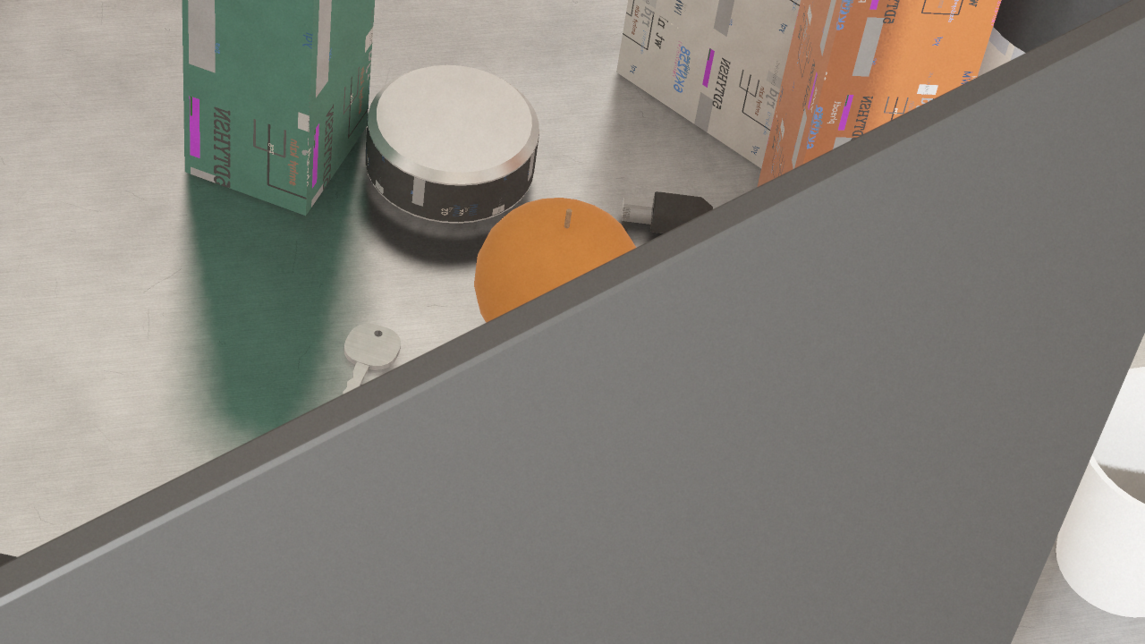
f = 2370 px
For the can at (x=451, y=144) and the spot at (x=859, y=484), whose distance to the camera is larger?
The can at (x=451, y=144) is the more distant one.
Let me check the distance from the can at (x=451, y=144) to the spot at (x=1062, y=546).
Best guess: 34.9 cm.
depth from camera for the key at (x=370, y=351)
I'd say 110.4 cm.
